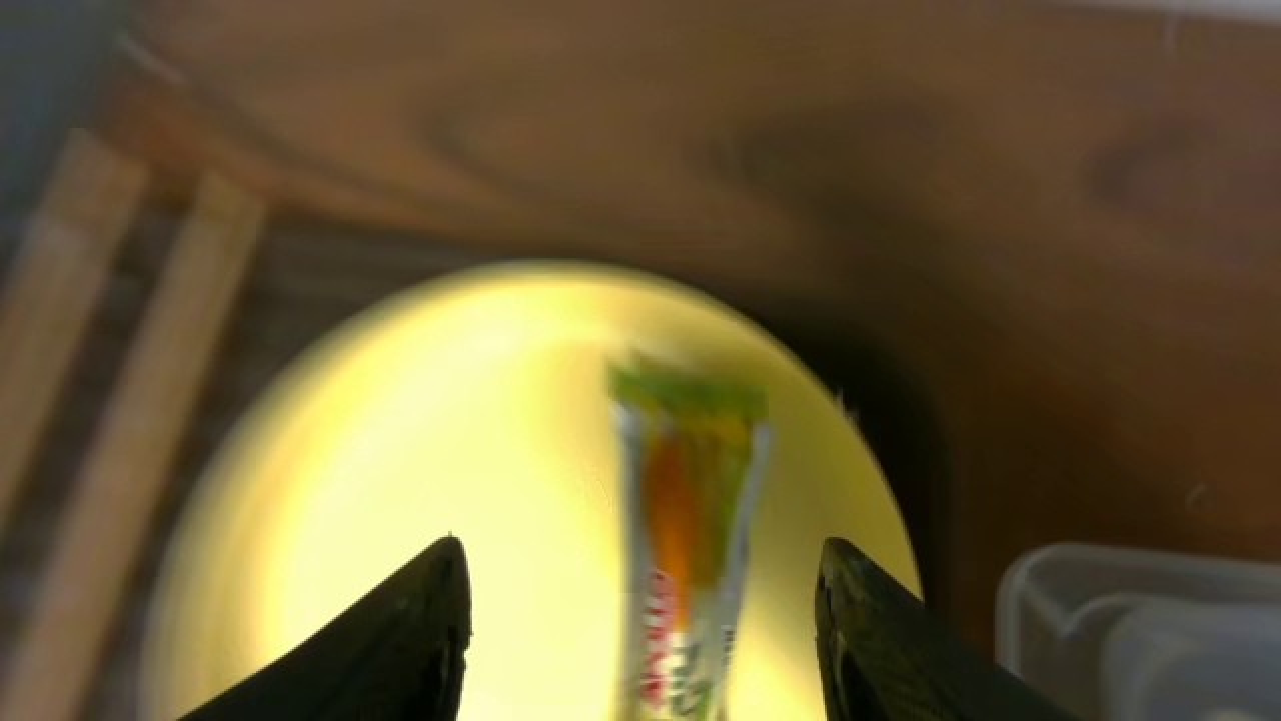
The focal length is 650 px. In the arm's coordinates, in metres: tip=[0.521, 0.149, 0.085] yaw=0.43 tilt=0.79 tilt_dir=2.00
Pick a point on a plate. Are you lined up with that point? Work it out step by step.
Plate: pixel (429, 433)
Where the gripper would land, going straight down: (637, 599)
Error right in the picture ≈ -0.061 m
Error up in the picture ≈ 0.044 m
Picture right, in the arm's axes = (cos(yaw), sin(yaw)) = (cos(0.43), sin(0.43)) = (0.909, 0.417)
Picture up, in the arm's axes = (-sin(yaw), cos(yaw)) = (-0.417, 0.909)
Move = error right * picture right + error up * picture up = -0.061 * (0.909, 0.417) + 0.044 * (-0.417, 0.909) = (-0.074, 0.015) m
Goal = tip + move = (0.521, 0.149) + (-0.074, 0.015) = (0.447, 0.164) m
Distance to move = sqrt((-0.074)^2 + 0.015^2) = 0.076 m
Lined up (within 0.02 m)? 0.076 >= 0.02, so no
